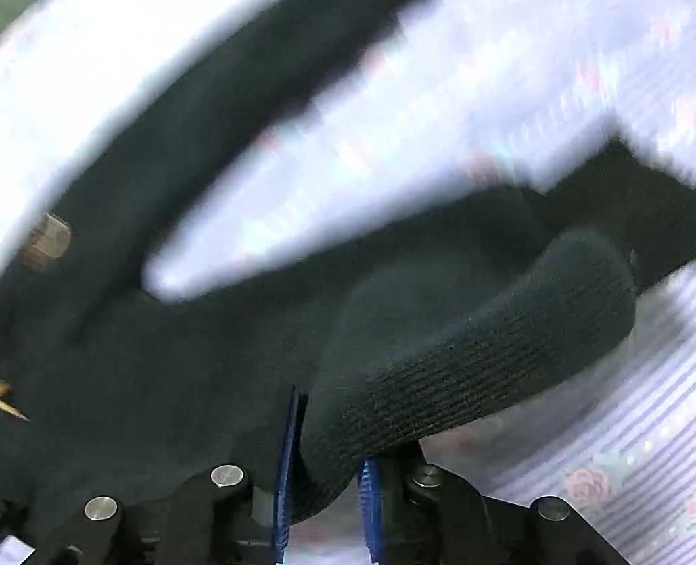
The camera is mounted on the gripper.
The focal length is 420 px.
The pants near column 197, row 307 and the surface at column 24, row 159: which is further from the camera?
the surface at column 24, row 159
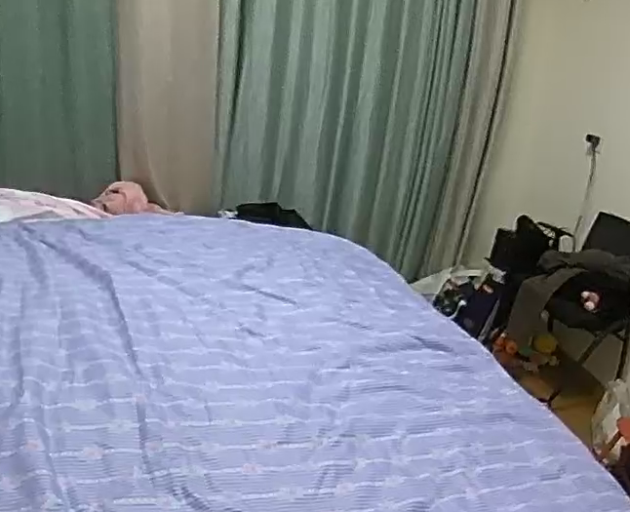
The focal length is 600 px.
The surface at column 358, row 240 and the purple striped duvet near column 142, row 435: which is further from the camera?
the surface at column 358, row 240
